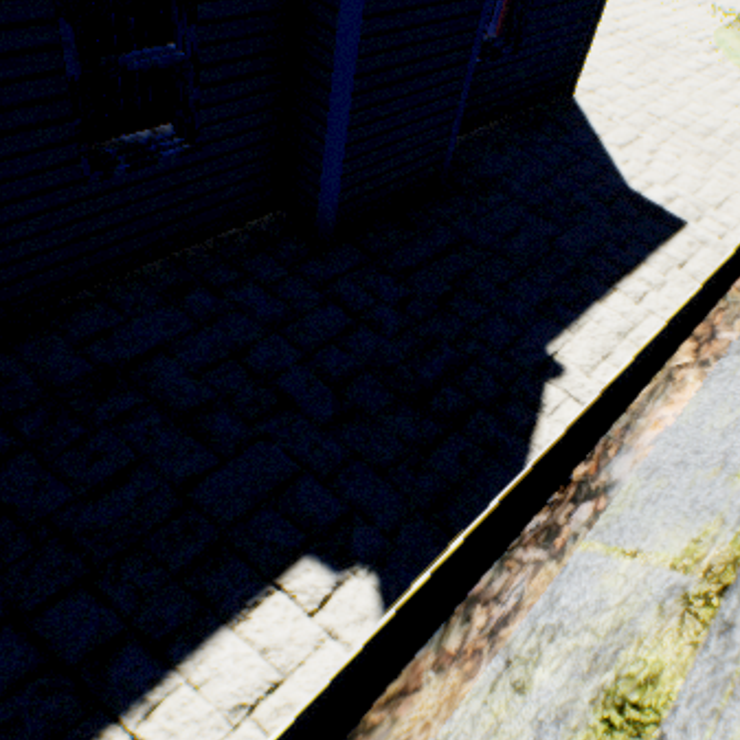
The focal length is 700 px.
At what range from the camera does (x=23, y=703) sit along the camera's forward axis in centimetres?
422

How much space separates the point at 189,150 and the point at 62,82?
1228 mm

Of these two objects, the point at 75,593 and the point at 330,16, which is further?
the point at 330,16

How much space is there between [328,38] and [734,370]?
5438 mm

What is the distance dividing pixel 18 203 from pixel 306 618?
3.54 meters

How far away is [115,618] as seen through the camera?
458 cm

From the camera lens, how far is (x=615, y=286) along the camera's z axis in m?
7.70

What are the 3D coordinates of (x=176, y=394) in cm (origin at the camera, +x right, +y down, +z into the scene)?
(-143, 20, 582)

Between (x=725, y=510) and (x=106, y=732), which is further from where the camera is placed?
(x=106, y=732)

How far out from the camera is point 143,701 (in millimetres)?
4270

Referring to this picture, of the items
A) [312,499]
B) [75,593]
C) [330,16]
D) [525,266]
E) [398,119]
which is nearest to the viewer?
[75,593]

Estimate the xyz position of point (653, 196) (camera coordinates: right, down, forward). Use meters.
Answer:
(3.96, -2.42, 9.29)

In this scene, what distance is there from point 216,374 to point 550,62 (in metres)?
7.21

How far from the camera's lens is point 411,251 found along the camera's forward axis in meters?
7.54

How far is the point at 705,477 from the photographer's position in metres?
1.27

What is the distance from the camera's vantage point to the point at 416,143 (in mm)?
7633

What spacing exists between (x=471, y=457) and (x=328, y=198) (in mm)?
2987

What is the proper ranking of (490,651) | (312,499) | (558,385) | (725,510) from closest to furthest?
(725,510)
(490,651)
(312,499)
(558,385)

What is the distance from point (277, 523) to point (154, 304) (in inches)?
94.6

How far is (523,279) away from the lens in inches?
296

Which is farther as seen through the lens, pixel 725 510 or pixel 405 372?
pixel 405 372

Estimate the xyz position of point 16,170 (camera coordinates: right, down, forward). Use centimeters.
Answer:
(-233, -135, 539)

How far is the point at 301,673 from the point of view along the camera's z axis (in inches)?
175
